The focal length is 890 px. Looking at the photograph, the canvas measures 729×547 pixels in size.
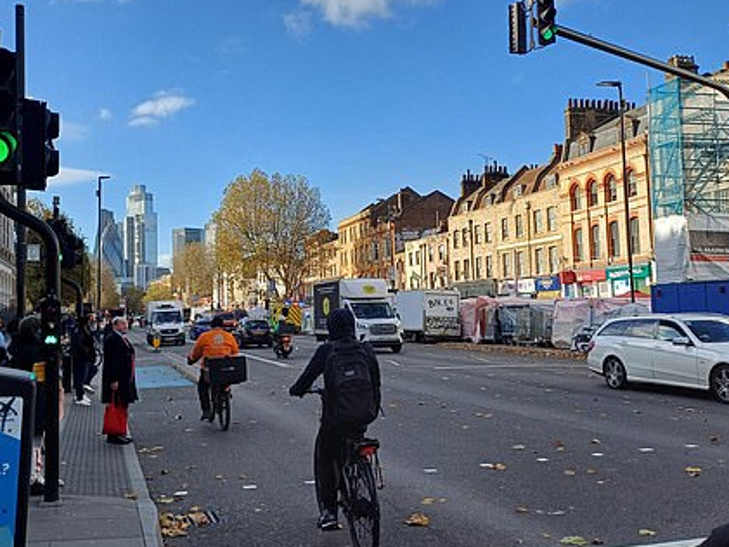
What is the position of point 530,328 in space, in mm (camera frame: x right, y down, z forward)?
(6686, 2191, 36384)

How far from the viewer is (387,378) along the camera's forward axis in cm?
2236

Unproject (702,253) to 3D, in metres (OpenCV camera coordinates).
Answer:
(12.37, -0.74, 33.25)

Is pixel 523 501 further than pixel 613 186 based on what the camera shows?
No

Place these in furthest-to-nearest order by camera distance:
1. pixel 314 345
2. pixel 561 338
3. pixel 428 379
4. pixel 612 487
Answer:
pixel 314 345 → pixel 561 338 → pixel 428 379 → pixel 612 487

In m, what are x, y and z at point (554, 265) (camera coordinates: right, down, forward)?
(12.44, -0.52, 59.00)

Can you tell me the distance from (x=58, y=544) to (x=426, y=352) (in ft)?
98.0

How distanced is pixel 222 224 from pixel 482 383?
59.1 meters

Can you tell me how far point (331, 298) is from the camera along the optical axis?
43.0 metres

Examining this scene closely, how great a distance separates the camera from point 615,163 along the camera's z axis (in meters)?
52.2

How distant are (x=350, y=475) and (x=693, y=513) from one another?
3033 mm

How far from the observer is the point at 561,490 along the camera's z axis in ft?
27.9

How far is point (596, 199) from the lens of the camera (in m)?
54.4

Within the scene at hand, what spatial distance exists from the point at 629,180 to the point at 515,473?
4359cm

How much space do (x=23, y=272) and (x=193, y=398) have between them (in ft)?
26.9

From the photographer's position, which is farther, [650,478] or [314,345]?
[314,345]

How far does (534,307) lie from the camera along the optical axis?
36335 mm

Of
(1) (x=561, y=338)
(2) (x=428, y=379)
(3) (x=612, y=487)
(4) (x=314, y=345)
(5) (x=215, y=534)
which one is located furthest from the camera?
(4) (x=314, y=345)

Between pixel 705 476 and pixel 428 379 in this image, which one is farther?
pixel 428 379

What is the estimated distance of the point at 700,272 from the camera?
33389mm

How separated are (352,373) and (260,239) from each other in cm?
7072

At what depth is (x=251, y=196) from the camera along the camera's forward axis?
77122 millimetres

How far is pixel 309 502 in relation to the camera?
27.1ft
